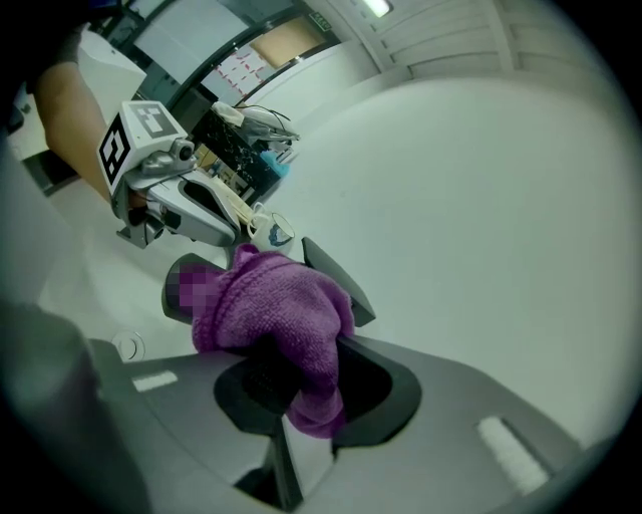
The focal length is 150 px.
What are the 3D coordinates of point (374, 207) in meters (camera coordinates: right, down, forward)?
(0.097, -0.089, 0.264)

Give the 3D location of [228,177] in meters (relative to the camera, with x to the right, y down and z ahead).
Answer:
(-0.877, -0.737, 1.197)

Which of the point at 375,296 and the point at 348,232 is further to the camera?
the point at 348,232

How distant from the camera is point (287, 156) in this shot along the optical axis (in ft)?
3.550

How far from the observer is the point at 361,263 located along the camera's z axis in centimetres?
21.9

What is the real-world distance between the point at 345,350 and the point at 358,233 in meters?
0.202

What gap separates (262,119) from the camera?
0.753m

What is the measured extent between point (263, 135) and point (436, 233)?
45.69 inches

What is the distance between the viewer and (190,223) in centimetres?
11.8

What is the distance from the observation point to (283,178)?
2.658 feet

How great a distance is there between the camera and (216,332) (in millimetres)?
72

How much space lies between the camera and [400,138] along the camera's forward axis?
352 mm

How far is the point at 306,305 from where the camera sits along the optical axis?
0.085 m

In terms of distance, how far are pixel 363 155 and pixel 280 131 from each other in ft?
2.710

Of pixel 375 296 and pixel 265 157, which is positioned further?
pixel 265 157

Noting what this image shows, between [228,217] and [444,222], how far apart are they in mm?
273

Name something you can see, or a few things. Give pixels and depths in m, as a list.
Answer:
- cloth [281, 316]: 0.076 m
